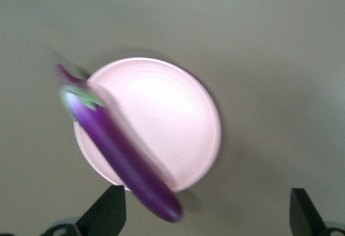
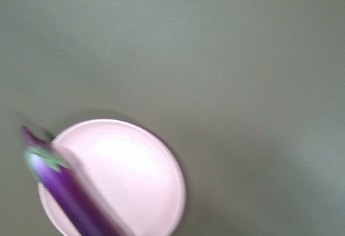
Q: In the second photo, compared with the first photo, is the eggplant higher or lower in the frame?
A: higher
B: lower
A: B
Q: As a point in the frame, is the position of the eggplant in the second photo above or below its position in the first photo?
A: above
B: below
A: B
